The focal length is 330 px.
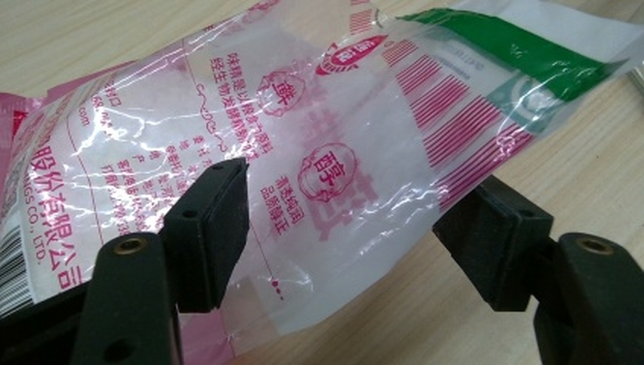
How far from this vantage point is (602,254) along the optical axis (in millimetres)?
62

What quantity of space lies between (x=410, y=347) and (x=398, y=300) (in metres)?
0.016

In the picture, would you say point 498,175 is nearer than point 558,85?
No

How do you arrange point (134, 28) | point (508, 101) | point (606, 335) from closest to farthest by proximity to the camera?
1. point (606, 335)
2. point (508, 101)
3. point (134, 28)

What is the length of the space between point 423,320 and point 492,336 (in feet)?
0.077

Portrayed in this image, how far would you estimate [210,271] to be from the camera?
0.069m

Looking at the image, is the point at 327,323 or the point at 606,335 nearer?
the point at 606,335

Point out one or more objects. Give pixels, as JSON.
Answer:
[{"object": "slack plastic bag", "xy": [304, 152]}]

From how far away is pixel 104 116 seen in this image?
0.110 metres

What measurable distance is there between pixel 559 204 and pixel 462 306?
0.198 feet

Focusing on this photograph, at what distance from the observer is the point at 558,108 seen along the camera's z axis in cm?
8.4

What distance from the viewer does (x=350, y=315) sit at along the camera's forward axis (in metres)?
0.120

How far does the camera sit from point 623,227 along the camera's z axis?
12.7cm

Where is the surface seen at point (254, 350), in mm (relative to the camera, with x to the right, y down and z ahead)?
(-24, 60, 117)

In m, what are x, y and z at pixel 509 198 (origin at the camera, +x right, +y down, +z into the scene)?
(0.044, 0.004, 0.077)

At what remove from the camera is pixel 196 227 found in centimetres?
6.6

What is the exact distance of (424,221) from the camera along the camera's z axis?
0.260ft

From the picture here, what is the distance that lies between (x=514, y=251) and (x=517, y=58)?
0.188ft
